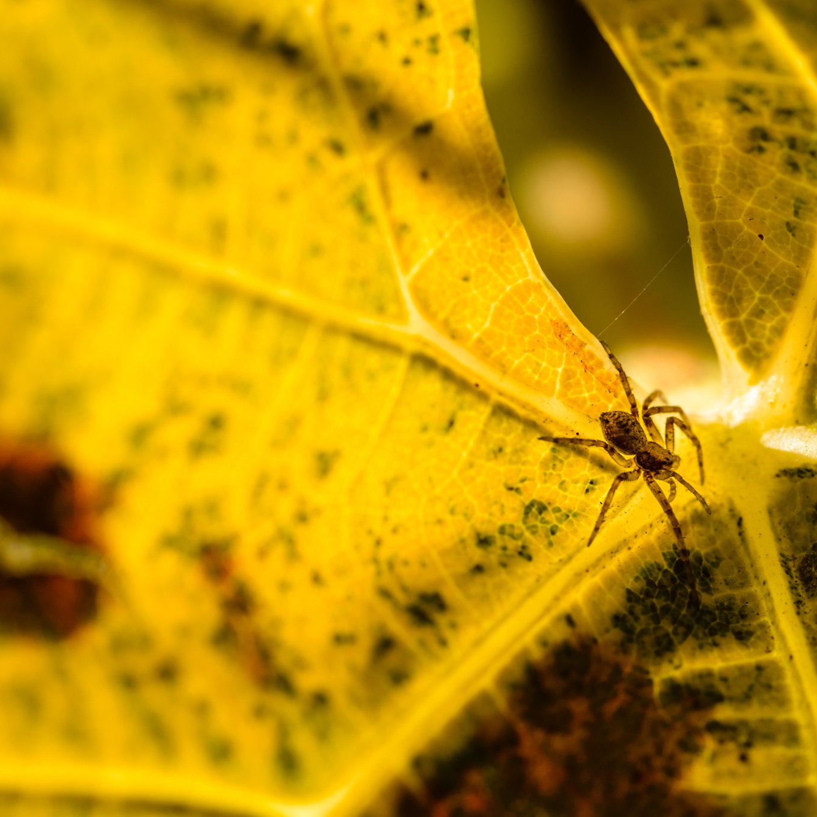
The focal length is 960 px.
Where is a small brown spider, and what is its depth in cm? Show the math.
Location: (646, 453)
Endpoints: (602, 343), (692, 588)
Apparent span = sqrt((692 - 602)**2 + (588 - 343)**2) = 261 px
Actual span ~ 1.2 cm
Depth = focal length * actual span / apparent span = 960 * 1.2 / 261 = 4.4 cm
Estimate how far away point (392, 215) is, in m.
0.038
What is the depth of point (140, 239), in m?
0.033
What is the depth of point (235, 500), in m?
0.036
